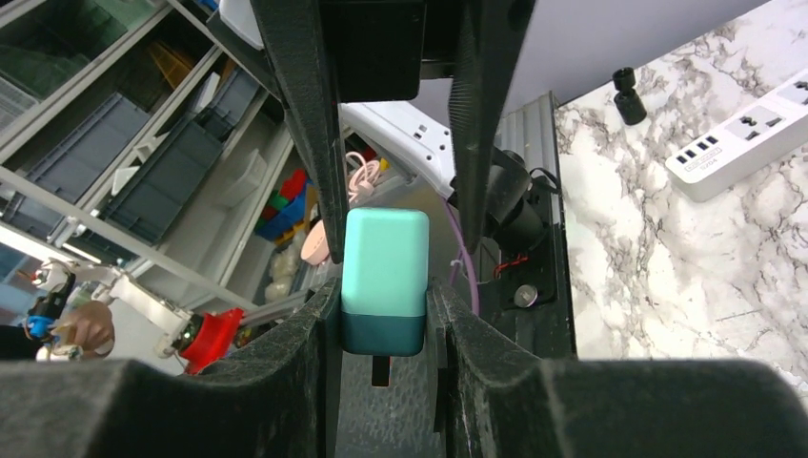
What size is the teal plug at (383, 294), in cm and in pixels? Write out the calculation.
Real span: about 4.5 cm
Edges: (380, 355), (388, 209)
Apparent span = sqrt((388 - 380)^2 + (355 - 209)^2) = 146 px
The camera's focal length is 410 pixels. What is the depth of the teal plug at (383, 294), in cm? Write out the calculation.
Depth = focal length * real span / apparent span = 410 * 4.5 / 146 = 12.6 cm
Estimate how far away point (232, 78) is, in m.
2.247
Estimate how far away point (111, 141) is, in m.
1.798
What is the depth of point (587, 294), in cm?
44.4
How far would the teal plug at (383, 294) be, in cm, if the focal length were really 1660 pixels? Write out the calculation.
Depth = focal length * real span / apparent span = 1660 * 4.5 / 146 = 51.2 cm
